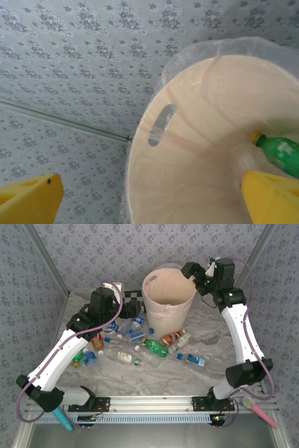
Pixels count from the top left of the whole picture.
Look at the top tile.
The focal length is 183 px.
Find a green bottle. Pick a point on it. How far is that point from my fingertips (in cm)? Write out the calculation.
Where the fingertips would meet: at (152, 181), depth ≈ 9.3 cm
Green bottle: at (282, 153), depth ≈ 33.3 cm
Ahead = object depth − fingertip depth = 33.3 − 9.3 = 24.0 cm
Right of the fingertips ≈ 24.3 cm
Down from the fingertips ≈ 4.1 cm
Total distance = √(ahead² + right² + down²) = √(24.0² + 24.3² + 4.1²) = 34.4 cm
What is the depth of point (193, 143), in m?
0.39
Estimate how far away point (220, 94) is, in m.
0.31
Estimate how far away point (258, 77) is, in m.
0.22
